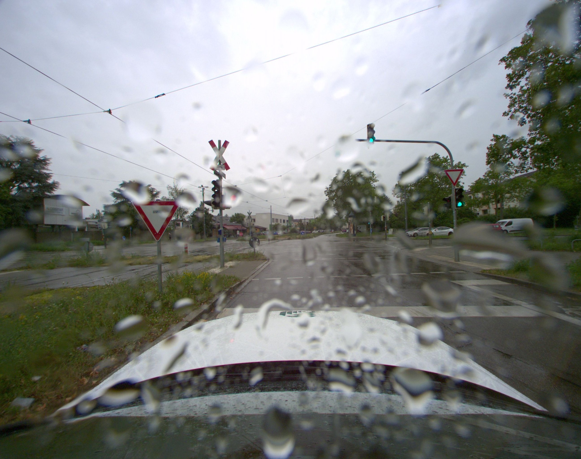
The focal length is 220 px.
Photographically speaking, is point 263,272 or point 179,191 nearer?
point 263,272

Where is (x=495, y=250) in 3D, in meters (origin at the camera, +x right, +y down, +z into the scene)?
(10.62, 1.17, 11.49)

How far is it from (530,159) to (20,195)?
63.2 m

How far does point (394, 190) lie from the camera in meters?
40.8

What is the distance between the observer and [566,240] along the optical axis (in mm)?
12386

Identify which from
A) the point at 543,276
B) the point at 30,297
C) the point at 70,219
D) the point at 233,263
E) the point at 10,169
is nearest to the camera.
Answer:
the point at 30,297

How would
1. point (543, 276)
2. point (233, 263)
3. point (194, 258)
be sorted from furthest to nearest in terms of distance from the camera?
point (194, 258) → point (233, 263) → point (543, 276)

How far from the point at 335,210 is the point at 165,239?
41468 mm

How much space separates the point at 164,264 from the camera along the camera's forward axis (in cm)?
1088

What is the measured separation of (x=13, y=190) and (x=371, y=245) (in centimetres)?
5184

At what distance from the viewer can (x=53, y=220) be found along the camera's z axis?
133ft

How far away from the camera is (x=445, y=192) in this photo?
3661cm

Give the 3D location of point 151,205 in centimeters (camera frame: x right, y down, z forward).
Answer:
(-263, -41, 400)

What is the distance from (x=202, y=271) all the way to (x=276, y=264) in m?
4.29

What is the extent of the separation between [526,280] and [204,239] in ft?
144

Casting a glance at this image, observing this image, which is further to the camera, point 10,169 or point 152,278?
point 10,169

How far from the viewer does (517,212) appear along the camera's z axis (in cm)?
5258

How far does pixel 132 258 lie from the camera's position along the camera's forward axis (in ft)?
43.1

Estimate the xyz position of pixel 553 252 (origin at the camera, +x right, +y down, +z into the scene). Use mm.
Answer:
(12008, 1087, 10100)

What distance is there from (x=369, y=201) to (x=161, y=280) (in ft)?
160

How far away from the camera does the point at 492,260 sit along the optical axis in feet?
29.2

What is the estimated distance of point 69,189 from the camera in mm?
3457
